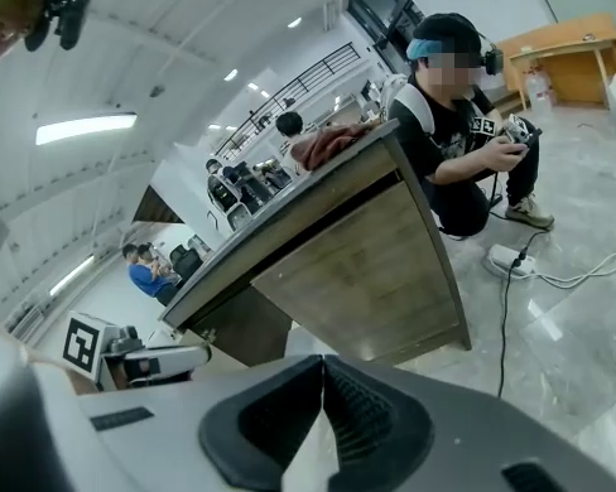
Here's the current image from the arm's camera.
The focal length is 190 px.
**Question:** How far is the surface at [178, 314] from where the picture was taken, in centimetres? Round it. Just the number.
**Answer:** 48

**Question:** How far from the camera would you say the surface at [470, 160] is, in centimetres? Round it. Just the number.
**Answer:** 46

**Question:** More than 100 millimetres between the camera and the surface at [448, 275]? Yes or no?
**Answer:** Yes.

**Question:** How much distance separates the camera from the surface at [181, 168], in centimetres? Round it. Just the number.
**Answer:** 296

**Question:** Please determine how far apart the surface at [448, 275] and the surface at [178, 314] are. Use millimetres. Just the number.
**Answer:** 714

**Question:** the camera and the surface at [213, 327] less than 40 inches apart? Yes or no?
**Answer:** Yes.

